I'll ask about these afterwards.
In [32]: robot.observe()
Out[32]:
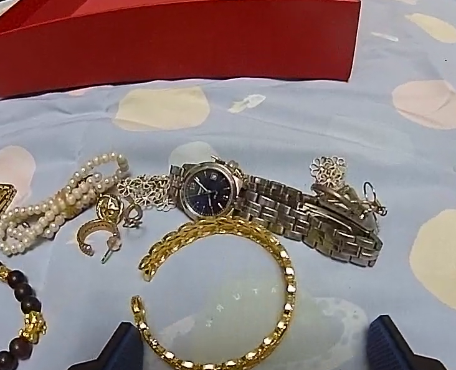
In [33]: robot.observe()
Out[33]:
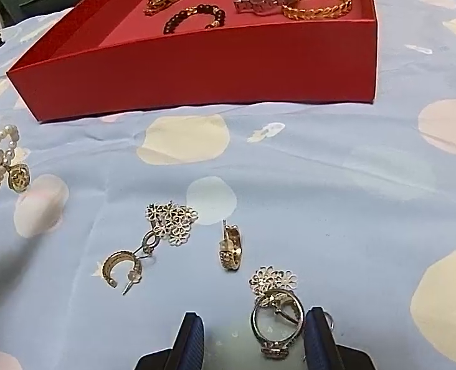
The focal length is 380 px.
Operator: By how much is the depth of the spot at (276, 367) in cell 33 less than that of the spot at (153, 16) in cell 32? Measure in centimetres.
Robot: 6.6
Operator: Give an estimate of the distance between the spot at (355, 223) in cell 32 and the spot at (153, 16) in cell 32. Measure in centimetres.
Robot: 14.3
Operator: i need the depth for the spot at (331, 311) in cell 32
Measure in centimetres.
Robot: 11.8
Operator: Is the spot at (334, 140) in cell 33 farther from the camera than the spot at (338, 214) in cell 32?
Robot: yes
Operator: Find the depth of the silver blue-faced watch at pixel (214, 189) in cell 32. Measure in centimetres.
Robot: 14.9
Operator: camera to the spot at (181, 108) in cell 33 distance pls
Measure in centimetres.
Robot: 22.4
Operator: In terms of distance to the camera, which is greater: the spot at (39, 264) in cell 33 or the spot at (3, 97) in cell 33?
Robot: spot at (3, 97) in cell 33
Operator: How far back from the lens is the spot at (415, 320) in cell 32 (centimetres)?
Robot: 11.2
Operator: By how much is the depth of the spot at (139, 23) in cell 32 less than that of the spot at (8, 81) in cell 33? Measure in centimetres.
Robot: 16.4
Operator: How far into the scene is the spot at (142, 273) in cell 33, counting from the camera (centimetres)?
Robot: 15.7
